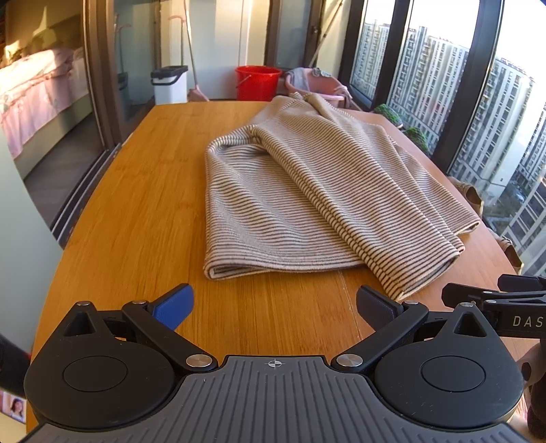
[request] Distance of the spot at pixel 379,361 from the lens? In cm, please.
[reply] 6.2 cm.
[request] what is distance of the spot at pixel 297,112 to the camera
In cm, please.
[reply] 34.9 cm.
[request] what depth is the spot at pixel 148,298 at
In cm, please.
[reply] 17.2 cm.
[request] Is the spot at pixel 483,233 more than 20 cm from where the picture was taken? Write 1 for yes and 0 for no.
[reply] 1
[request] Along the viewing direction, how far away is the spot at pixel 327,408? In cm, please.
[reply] 4.6 cm.
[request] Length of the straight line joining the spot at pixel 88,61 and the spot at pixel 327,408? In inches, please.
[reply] 55.7 in.
